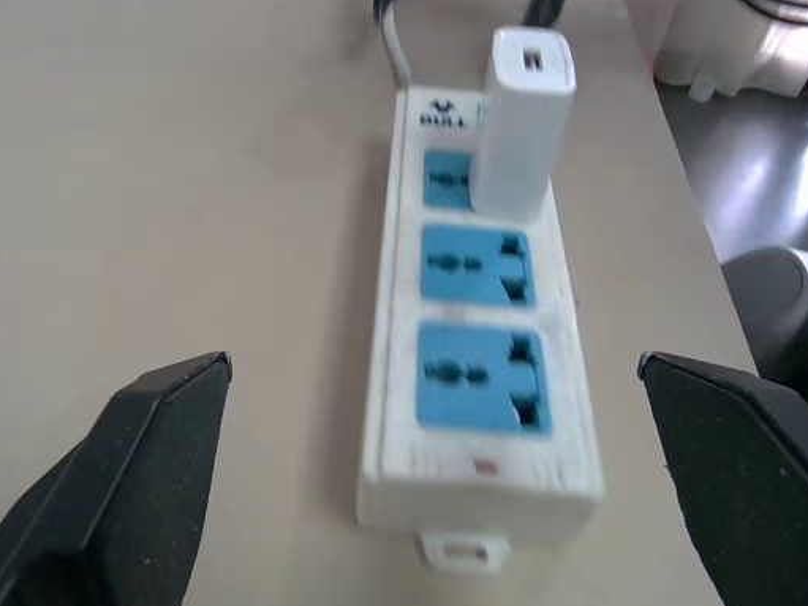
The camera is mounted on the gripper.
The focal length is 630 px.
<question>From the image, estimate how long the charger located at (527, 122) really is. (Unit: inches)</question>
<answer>2.2</answer>
